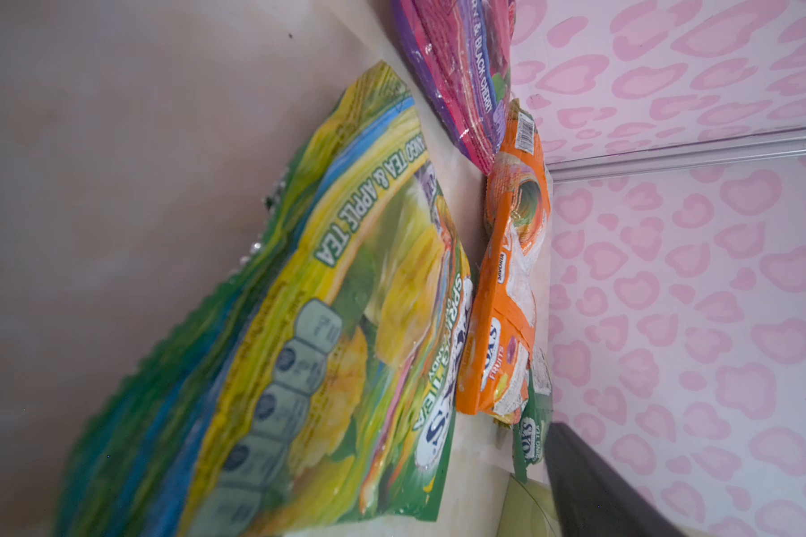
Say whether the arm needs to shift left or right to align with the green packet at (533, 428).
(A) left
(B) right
(B)
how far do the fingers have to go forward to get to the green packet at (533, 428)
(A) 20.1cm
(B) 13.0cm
(B)
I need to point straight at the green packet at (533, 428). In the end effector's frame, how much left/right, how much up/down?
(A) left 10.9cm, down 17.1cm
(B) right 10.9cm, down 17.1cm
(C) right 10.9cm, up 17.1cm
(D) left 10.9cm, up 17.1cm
(B)
